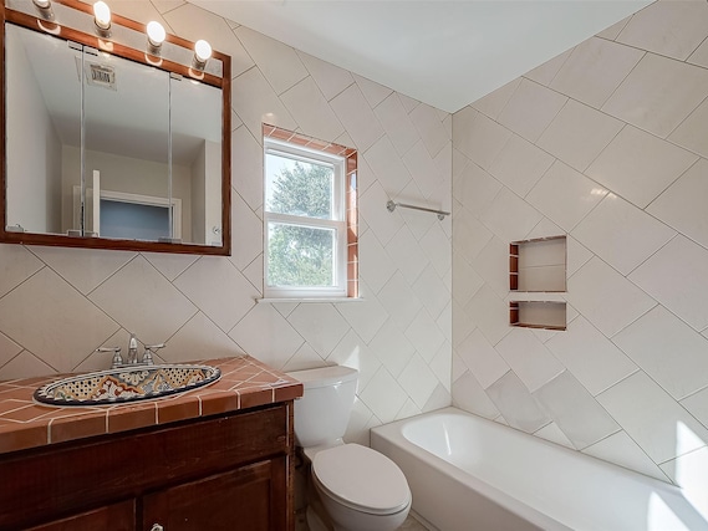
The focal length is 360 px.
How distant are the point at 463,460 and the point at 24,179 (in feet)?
8.32

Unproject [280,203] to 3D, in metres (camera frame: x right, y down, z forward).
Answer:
(-0.41, -0.34, 1.99)

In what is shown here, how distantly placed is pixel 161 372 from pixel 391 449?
1241 millimetres

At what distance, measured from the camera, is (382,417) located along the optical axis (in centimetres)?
217

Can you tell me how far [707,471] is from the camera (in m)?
1.47

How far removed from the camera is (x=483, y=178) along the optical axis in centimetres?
237

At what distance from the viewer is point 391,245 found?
7.40ft

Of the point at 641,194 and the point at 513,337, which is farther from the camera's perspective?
the point at 513,337

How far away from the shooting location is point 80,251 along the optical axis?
1352 mm

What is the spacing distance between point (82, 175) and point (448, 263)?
6.88ft

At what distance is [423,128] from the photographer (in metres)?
2.45

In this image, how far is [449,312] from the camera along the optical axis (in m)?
2.54

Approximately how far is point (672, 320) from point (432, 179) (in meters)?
1.46

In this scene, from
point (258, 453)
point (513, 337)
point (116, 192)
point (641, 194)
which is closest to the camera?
point (258, 453)

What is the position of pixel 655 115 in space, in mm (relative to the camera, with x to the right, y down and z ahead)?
(1323, -662, 1640)

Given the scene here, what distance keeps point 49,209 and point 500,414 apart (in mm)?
2460

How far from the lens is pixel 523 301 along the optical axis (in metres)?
2.17

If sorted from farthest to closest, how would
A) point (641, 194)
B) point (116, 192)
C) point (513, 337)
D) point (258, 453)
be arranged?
point (513, 337), point (641, 194), point (116, 192), point (258, 453)

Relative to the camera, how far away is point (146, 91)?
1.46 metres

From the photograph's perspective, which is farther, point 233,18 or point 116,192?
point 233,18

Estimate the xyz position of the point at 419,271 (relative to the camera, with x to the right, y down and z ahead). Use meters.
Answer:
(0.43, 0.04, 2.39)

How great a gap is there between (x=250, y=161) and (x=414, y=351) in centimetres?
150

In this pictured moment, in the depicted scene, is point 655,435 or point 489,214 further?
point 489,214
